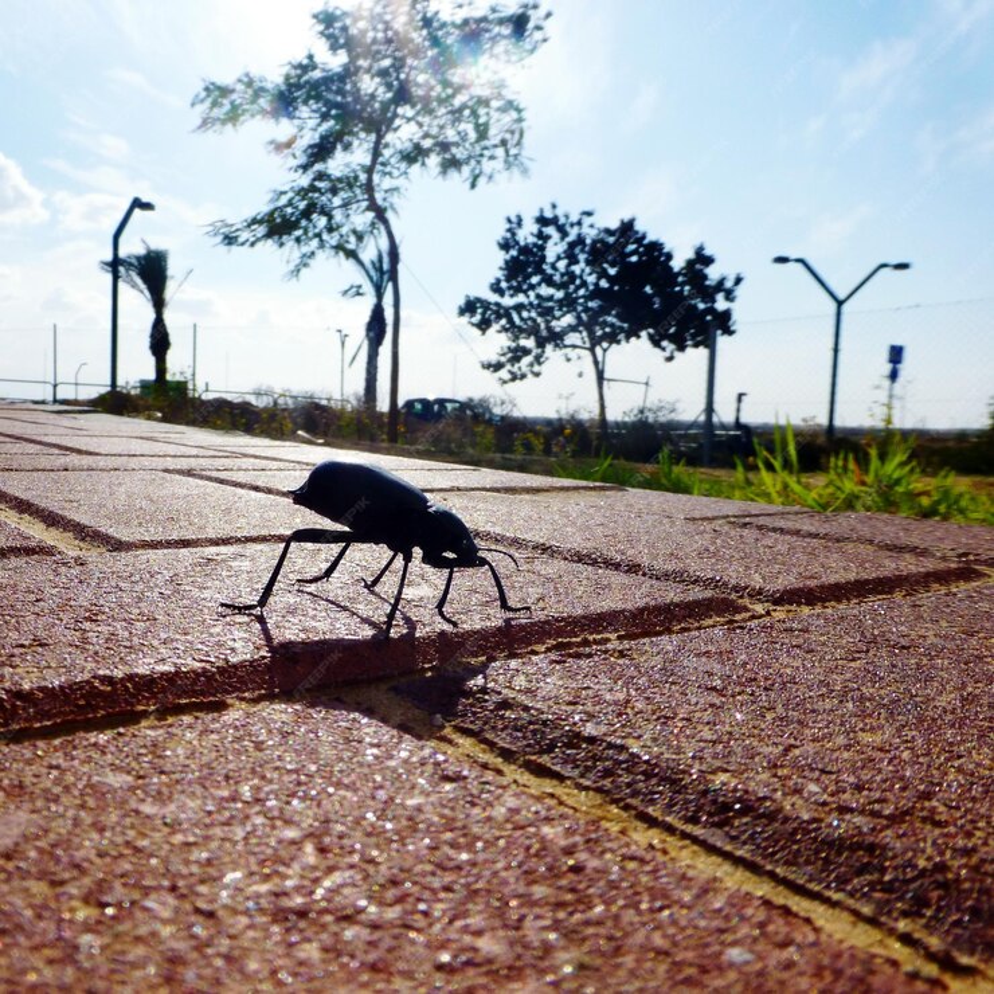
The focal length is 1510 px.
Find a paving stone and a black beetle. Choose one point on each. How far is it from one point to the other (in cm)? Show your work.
Paving stone: at (704, 548), depth: about 29.6 cm
Black beetle: at (383, 527), depth: about 25.2 cm
Offset in the image plane: about 6.0 cm
Depth offset = 29.6 - 25.2 = 4.4 cm
Total distance = sqrt(offset in the image plane^2 + depth offset^2) = sqrt(6.0^2 + 4.4^2) = 7.4 cm
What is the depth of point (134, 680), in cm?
22.4
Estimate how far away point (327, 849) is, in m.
0.20
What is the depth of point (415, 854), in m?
0.20
